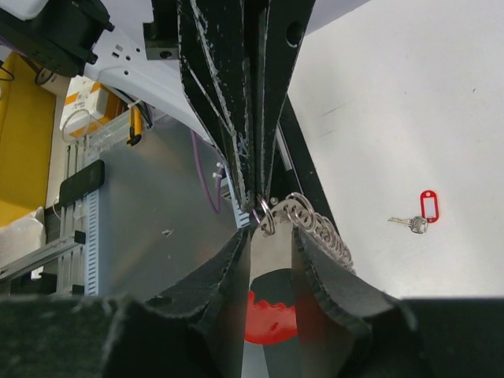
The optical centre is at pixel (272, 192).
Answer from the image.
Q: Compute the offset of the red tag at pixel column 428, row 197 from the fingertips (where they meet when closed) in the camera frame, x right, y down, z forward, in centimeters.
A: (22.6, -1.0, 33.9)
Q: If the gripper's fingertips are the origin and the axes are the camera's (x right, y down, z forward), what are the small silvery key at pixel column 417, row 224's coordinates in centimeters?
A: (20.6, 2.8, 33.1)
